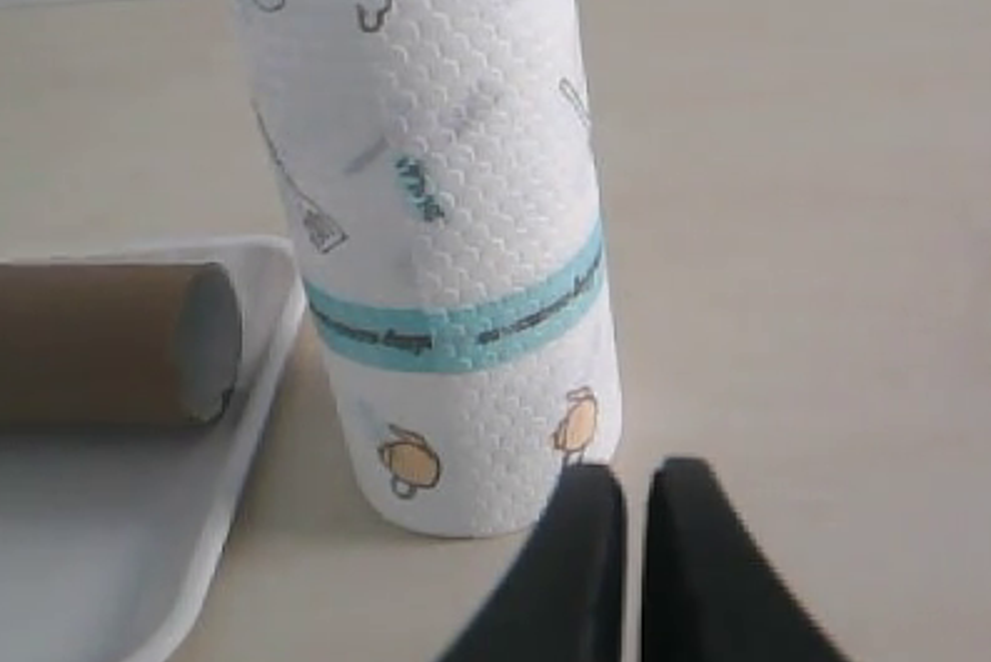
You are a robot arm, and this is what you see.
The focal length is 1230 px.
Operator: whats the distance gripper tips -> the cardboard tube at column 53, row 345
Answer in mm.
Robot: Approximately 306 mm.
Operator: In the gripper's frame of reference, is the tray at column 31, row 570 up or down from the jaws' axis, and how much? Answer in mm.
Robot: It's 144 mm down.
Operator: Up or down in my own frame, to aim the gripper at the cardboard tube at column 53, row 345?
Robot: It's down.
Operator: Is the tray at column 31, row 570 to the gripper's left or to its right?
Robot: Left, as far as I can tell.
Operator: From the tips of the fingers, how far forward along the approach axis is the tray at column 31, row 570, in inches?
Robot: Approximately 7.7 in.
